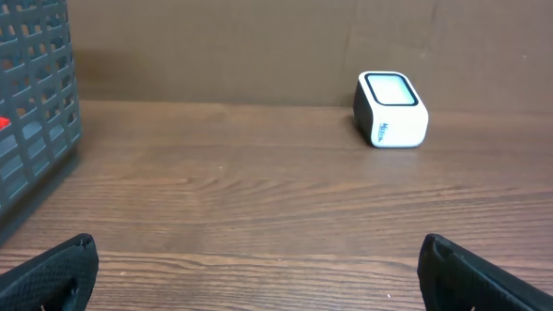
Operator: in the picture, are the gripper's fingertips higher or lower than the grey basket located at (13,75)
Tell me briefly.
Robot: In the picture, the gripper's fingertips appear lower than the grey basket located at (13,75).
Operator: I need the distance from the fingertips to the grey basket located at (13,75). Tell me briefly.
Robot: roughly 12 inches
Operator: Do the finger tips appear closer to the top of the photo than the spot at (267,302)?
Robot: yes
